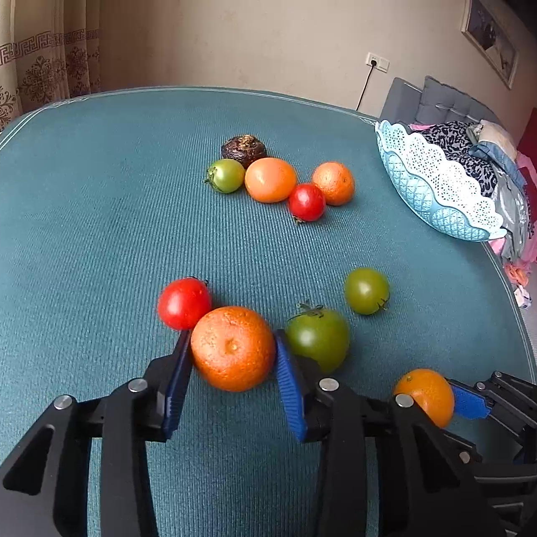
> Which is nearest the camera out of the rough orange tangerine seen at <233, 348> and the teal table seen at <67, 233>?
the rough orange tangerine
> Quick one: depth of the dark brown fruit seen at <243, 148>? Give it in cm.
21 centimetres
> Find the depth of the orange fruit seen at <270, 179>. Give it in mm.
181 millimetres
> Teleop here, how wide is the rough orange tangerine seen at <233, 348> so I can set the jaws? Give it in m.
0.04 metres
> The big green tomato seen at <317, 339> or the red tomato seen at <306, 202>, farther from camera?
the red tomato
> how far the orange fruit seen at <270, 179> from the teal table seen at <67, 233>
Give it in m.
0.15 metres
